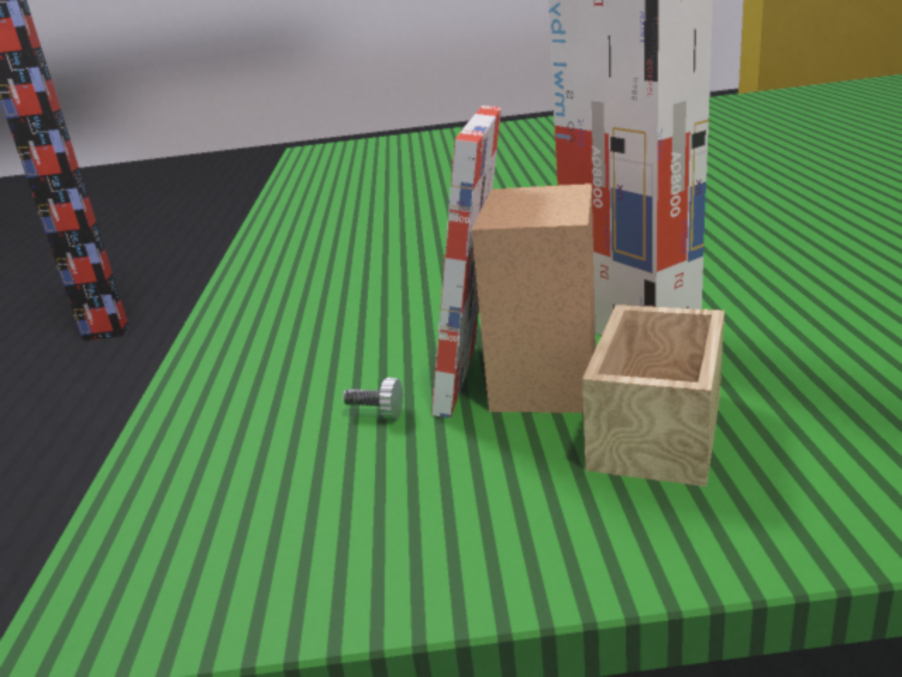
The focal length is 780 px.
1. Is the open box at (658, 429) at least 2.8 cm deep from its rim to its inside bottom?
yes
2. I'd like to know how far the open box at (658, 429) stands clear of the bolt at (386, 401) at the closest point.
roughly 11.7 cm
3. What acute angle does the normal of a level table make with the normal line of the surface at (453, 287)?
roughly 90 deg
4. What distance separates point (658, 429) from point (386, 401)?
roughly 15.7 cm
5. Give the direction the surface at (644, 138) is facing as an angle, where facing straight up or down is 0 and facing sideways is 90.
roughly 90 deg
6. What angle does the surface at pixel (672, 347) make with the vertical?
roughly 0 deg
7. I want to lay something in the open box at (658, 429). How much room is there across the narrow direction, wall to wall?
roughly 4.7 cm
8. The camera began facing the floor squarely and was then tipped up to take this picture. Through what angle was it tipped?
roughly 64 deg
